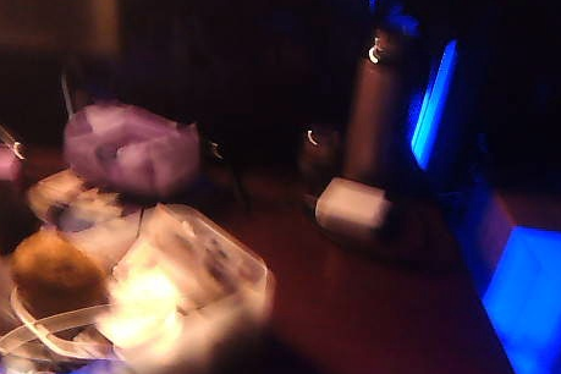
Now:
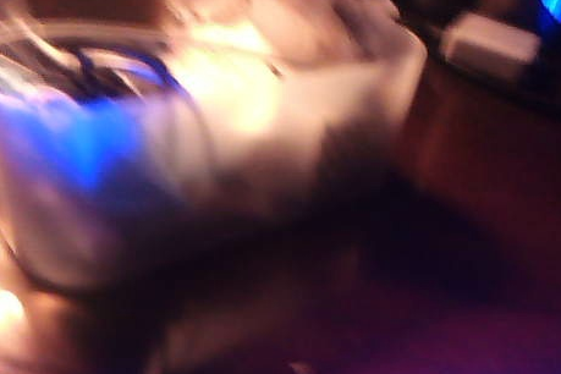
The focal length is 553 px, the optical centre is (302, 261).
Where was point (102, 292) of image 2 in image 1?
out of view
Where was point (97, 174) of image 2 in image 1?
out of view
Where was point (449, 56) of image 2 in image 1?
[321, 223]
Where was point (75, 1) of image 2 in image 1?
[51, 298]
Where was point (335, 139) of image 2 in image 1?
[220, 347]
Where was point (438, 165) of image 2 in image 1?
[305, 327]
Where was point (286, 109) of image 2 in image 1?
[183, 344]
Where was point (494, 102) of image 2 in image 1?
[352, 259]
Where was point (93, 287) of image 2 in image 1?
out of view
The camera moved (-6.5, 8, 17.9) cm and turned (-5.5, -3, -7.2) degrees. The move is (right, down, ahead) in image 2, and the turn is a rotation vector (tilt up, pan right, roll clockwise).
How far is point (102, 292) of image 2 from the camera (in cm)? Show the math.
Match in image 1: out of view, so can't triangulate
Estimated depth: about 23.8 cm
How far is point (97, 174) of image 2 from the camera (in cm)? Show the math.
Match in image 1: out of view, so can't triangulate
Estimated depth: about 20.6 cm
